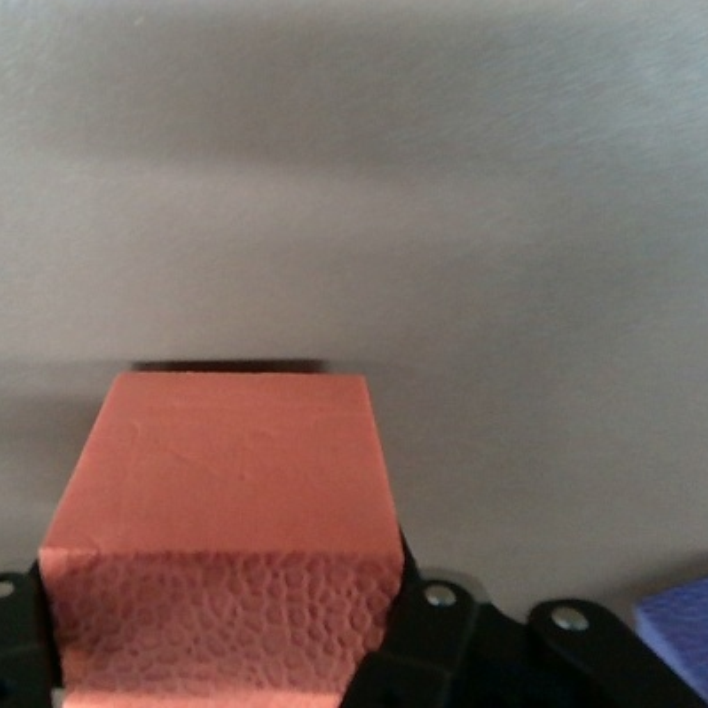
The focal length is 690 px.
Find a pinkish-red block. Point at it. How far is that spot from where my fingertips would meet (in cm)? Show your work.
Where the fingertips would meet: pixel (235, 549), depth: about 16.4 cm
Pinkish-red block: pixel (224, 556), depth: about 11.6 cm
Forward = object depth - fingertip depth = 11.6 - 16.4 = -4.8 cm
Right of the fingertips: about 0.1 cm
Down from the fingertips: about -1.7 cm
Total distance = sqrt(forward^2 + right^2 + down^2) = sqrt((-4.8)^2 + 0.1^2 + (-1.7)^2) = 5.1 cm
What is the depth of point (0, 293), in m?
0.165
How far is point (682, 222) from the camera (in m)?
0.174
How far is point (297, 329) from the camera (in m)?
0.174
